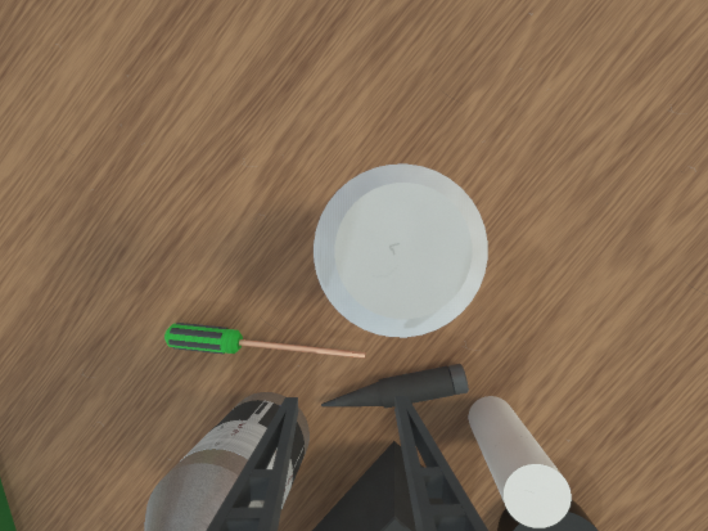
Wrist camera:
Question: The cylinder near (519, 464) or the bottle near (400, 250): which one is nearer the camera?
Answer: The bottle is closer to the camera.

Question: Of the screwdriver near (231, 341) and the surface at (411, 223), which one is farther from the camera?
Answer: I'd go with the screwdriver near (231, 341).

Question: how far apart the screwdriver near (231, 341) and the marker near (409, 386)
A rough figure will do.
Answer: It's about 11 cm.

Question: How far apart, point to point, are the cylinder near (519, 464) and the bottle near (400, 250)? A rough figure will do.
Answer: Straight line: 14 cm.

